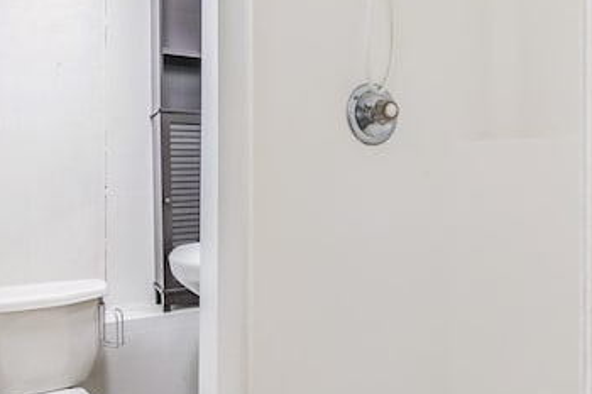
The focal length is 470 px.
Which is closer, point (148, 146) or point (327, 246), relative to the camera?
point (327, 246)

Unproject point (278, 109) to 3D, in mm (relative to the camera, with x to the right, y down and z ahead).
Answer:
(-42, -218, 1172)

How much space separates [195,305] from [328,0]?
4.91 feet

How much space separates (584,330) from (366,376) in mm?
1077

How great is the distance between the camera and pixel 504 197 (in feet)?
4.55

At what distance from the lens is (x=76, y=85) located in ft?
6.94

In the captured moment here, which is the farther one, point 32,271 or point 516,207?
point 32,271

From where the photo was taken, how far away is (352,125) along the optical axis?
1259 millimetres

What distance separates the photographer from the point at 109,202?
217 centimetres

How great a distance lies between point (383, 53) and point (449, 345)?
92 cm

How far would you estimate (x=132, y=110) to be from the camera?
2.21 m

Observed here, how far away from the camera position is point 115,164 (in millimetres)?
2183

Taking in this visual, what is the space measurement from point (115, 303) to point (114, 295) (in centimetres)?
4

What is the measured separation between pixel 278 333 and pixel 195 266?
566mm

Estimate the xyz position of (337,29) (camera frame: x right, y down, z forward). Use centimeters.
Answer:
(11, -44, 124)

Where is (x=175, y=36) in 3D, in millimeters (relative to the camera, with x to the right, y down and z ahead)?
(-555, -740, 2188)

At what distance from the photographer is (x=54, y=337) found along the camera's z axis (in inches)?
66.8

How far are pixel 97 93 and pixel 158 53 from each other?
338 mm

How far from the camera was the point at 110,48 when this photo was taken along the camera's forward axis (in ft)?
7.14

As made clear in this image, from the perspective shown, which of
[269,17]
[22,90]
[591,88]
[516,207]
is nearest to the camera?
[591,88]

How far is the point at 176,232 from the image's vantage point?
2116mm

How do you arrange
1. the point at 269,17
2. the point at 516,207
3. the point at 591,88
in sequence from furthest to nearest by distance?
the point at 516,207, the point at 269,17, the point at 591,88
